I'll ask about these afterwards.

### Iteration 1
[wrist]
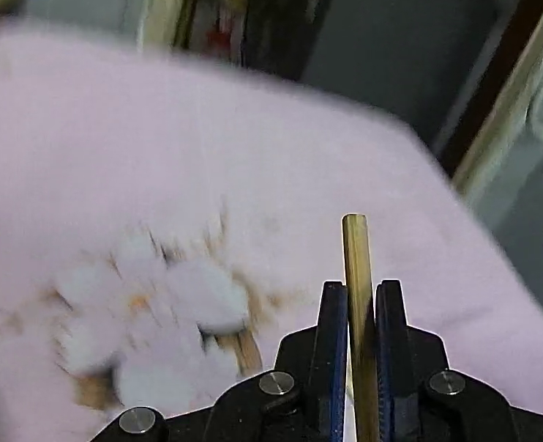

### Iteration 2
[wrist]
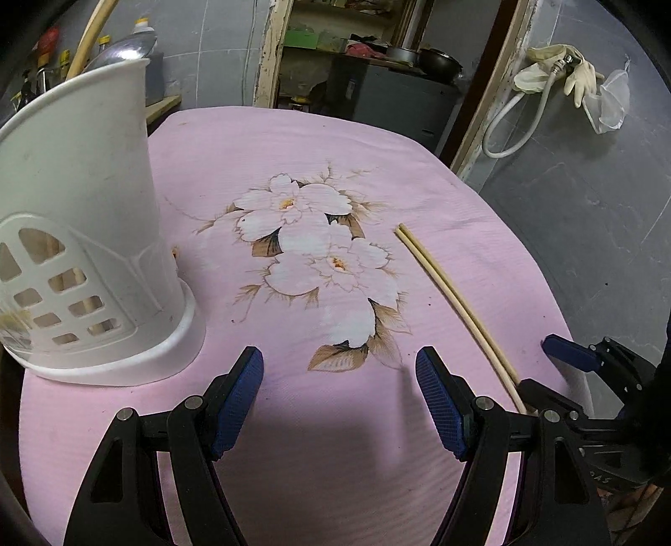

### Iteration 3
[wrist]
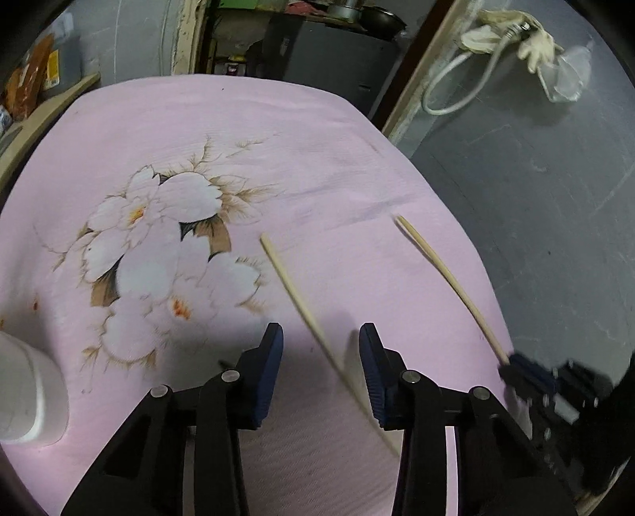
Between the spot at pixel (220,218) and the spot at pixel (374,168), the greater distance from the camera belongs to the spot at pixel (374,168).
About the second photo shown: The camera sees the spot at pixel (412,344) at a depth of 14.8 centimetres.
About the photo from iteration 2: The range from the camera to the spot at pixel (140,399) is 9.0 centimetres.
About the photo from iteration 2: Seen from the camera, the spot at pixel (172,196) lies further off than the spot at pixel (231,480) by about 10.5 centimetres.
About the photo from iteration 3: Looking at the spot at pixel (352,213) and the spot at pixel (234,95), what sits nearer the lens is the spot at pixel (352,213).
